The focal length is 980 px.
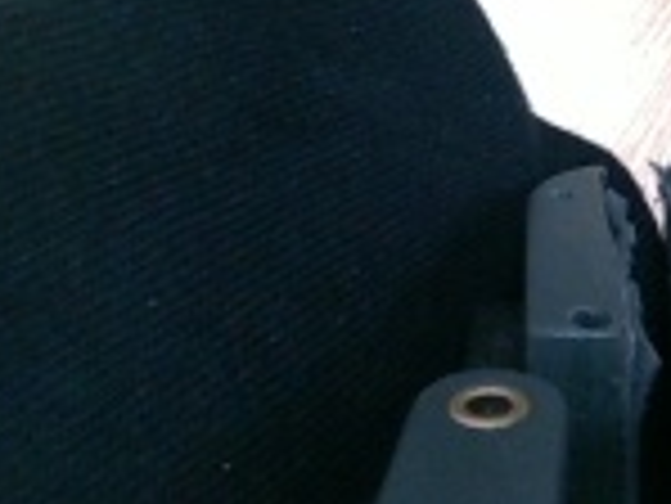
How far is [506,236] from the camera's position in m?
0.099

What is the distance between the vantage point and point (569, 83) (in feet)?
0.441

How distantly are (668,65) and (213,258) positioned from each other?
0.261ft

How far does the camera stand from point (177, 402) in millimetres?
88

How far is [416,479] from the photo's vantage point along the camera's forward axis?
0.217ft

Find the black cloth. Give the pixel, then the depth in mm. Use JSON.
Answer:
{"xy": [74, 312], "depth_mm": 85}

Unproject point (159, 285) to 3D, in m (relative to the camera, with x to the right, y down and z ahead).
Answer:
(-0.014, 0.003, 0.087)

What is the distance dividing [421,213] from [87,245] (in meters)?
0.030

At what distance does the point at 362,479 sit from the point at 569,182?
0.038m

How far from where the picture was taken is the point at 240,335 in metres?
0.090

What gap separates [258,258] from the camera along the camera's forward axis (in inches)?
3.56

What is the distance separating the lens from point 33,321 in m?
0.084

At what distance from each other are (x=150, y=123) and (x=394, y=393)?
33 mm

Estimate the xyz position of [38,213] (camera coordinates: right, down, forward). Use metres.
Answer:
(-0.023, -0.003, 0.084)

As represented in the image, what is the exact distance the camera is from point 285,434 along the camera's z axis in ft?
0.299
